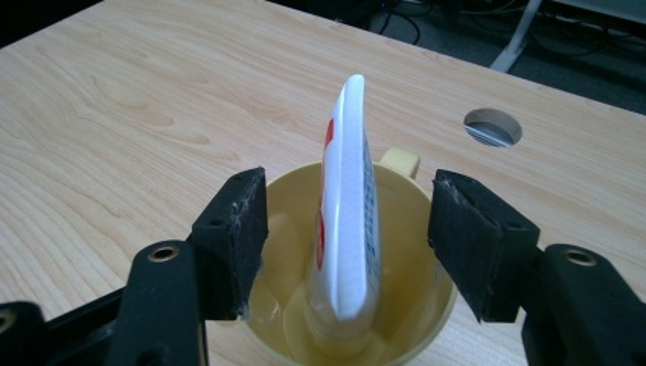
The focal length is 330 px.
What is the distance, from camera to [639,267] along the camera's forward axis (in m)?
0.215

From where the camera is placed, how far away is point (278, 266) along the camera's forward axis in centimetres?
17.2

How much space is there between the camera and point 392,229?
0.526 feet

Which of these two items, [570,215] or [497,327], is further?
[570,215]

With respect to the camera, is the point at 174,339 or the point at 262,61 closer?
the point at 174,339

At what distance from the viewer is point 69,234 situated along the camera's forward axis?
249 mm

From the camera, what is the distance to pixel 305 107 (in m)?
0.323

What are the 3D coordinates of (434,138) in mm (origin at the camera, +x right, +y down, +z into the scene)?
(99, -39, 292)

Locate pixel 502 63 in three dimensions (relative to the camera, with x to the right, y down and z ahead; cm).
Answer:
(74.9, -49.8, 137.3)

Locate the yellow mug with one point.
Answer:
(282, 206)

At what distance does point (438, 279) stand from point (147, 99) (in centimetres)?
33.6

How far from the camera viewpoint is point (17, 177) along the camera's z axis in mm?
286

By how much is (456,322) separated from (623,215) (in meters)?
0.156

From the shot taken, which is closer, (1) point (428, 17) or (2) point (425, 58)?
(2) point (425, 58)

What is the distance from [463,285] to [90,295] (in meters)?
0.239

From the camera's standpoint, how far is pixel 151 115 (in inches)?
12.83

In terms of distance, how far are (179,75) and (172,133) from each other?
3.64 inches

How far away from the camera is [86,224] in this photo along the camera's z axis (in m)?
0.253

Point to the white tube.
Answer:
(348, 206)
